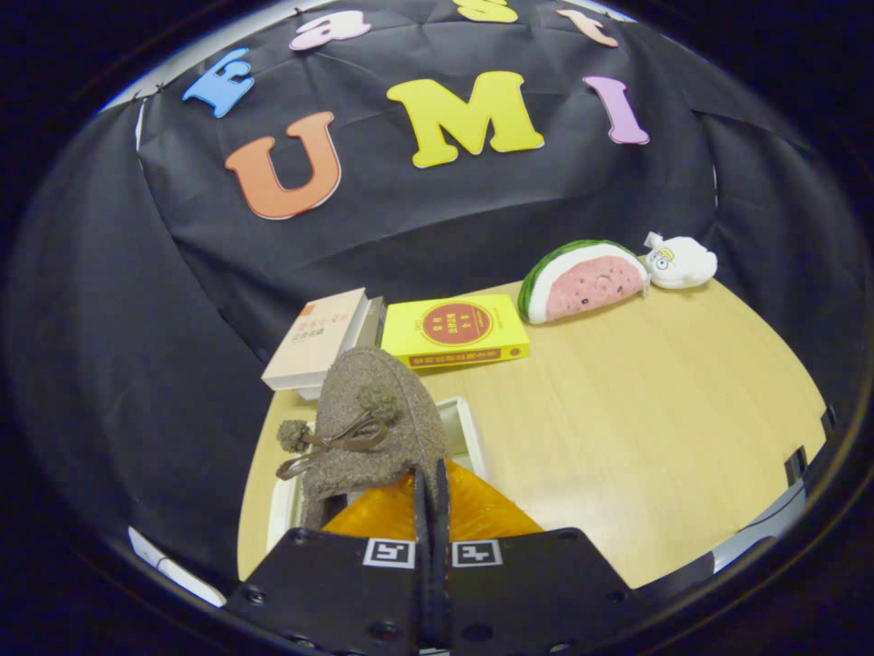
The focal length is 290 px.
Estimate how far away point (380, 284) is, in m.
0.832
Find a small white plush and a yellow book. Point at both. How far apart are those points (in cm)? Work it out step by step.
Small white plush: pixel (678, 261), depth ≈ 50.4 cm
Yellow book: pixel (464, 329), depth ≈ 54.2 cm
Offset in the image plane ≈ 55.2 cm
Depth offset = 54.2 - 50.4 = 3.8 cm
Total distance = √(offset in the image plane² + depth offset²) = √(55.2² + 3.8²) = 55.3 cm
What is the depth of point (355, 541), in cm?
6.1
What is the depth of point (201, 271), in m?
0.666
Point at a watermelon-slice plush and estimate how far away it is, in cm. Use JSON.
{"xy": [590, 274], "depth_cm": 52.5}
